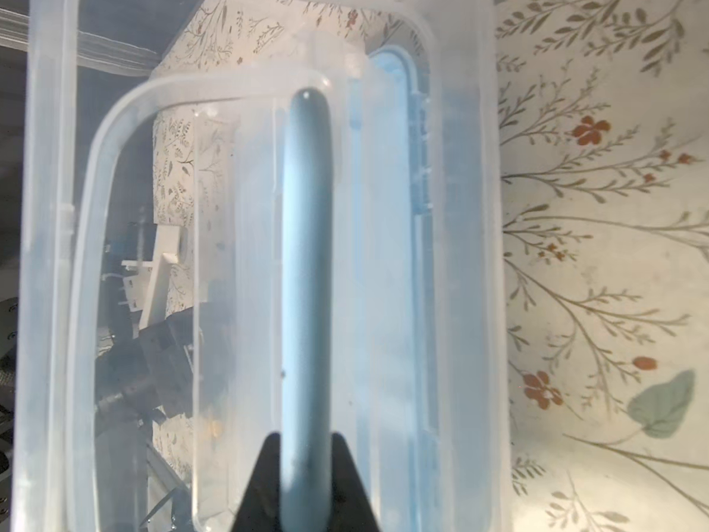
Q1. More than 13 in between the camera and the point at (567, 2)? Write 1 for yes and 0 for no.
A1. 0

Q2. Work out how far the point at (707, 318) is from the camera's viewpoint. Tell me briefly.
A2. Depth: 7.2 in.

Q3. The point at (605, 108) — depth? Tell me briefly.
A3. Depth: 8.0 in.

Q4. Could you work out the distance between the point at (605, 108) and the point at (567, 2)? Tell me briefly.
A4. ~2.3 in

Q5. Need depth of the point at (705, 524) from the camera. Tell me briefly.
A5. 7.4 in.

Q6. For this image, determine the depth of the point at (690, 281). Answer in a sentence.
A6. The camera is 7.3 in from the point at (690, 281).

